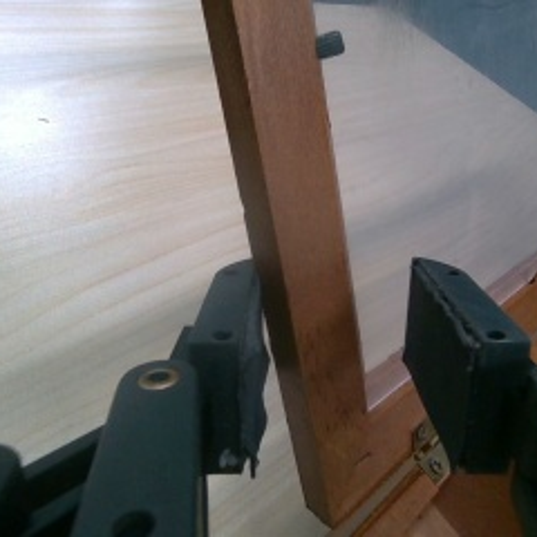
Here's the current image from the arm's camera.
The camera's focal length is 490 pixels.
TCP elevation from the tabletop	3.1 in
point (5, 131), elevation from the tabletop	0.0 in
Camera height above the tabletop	6.2 in
